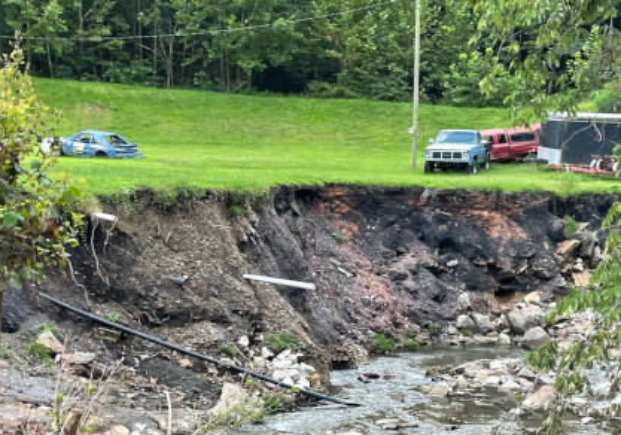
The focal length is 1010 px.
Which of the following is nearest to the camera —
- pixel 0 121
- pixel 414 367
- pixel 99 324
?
pixel 0 121

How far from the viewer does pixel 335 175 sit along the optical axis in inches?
1028

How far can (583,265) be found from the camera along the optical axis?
2573 centimetres

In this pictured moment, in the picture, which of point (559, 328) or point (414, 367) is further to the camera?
point (559, 328)

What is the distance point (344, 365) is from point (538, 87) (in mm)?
7580

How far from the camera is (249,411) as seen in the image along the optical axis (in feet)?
44.4

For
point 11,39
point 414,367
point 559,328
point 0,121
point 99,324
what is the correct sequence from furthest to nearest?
point 11,39
point 559,328
point 414,367
point 99,324
point 0,121

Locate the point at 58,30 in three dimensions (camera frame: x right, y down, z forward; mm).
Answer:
(-13119, -9663, 53182)

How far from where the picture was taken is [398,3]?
59.0 metres

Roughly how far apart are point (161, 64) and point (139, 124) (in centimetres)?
1358

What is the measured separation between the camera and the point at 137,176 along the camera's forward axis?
62.2 ft

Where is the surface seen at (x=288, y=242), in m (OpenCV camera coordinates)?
(-0.45, 0.50, 20.08)

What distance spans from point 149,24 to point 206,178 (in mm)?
40567

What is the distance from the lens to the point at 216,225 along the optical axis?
59.4 ft

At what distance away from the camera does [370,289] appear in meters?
20.9

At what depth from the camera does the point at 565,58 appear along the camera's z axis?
12.7 metres

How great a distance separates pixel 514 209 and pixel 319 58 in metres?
34.6

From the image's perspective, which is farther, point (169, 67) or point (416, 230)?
point (169, 67)

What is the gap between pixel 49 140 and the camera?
29.9 ft

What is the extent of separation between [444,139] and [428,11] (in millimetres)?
24815

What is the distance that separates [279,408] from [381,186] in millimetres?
11329

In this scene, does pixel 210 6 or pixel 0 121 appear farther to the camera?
pixel 210 6

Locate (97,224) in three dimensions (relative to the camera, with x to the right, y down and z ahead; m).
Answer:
(-3.43, 0.11, 16.20)
